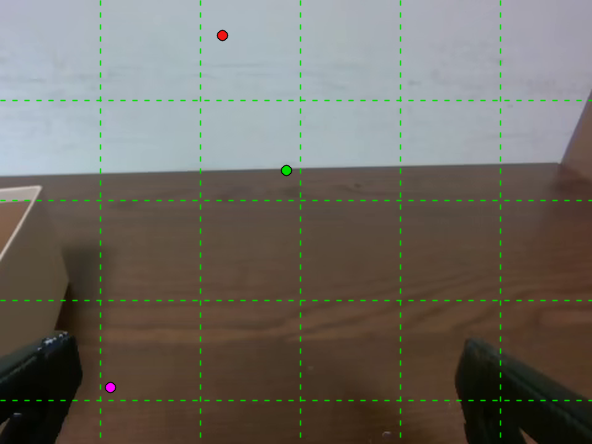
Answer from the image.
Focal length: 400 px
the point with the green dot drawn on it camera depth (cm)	62.2
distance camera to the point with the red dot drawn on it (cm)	51.1
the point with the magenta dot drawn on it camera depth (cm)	27.5
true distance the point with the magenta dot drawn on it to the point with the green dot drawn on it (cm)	41.6
